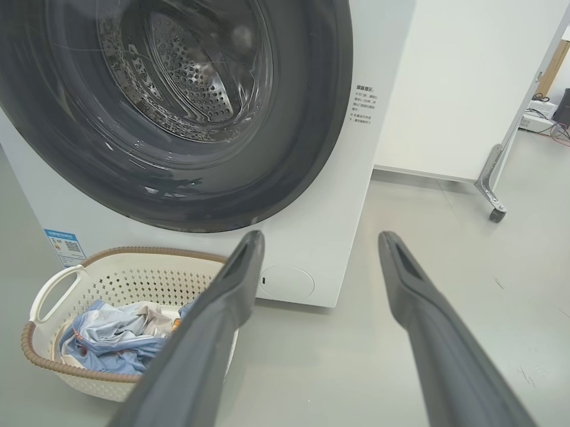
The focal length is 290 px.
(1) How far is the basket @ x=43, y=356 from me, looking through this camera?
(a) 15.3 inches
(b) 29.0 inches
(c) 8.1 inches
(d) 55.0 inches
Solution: (a)
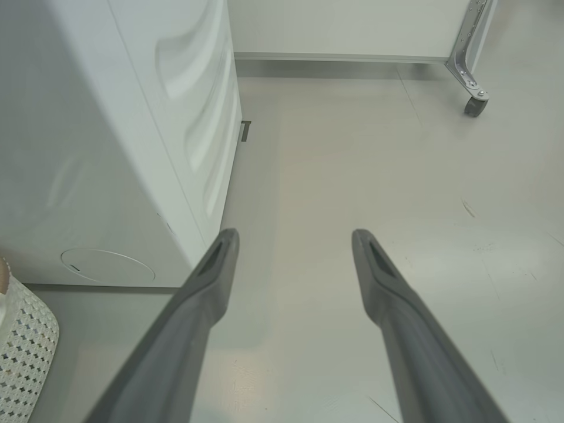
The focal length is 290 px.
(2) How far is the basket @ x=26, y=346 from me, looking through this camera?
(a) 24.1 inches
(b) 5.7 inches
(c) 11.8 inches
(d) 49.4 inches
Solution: (c)
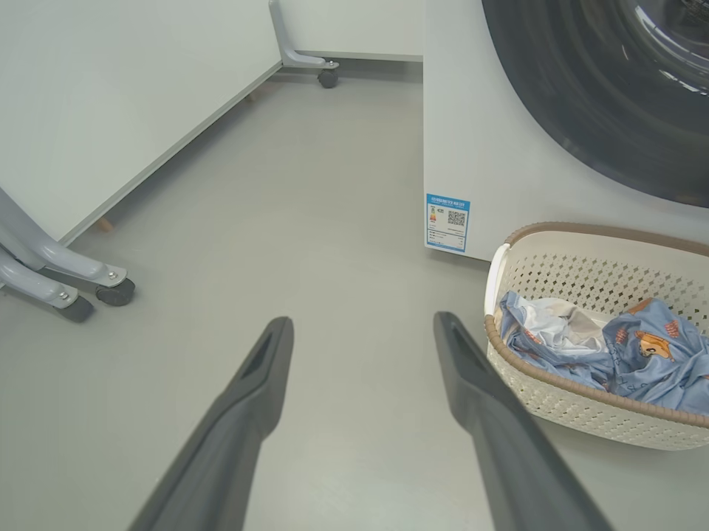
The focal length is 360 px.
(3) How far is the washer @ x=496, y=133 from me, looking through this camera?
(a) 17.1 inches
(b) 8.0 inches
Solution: (a)
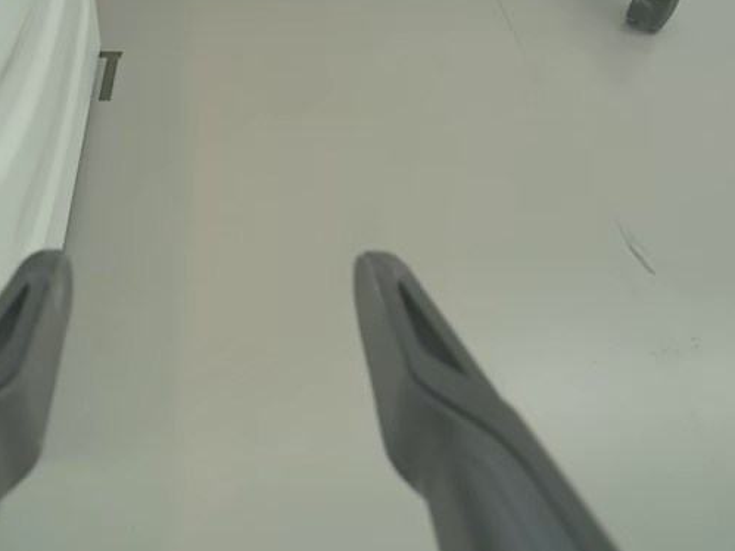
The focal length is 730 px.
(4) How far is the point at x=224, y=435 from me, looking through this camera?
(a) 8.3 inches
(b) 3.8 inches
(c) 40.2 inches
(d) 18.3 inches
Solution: (d)
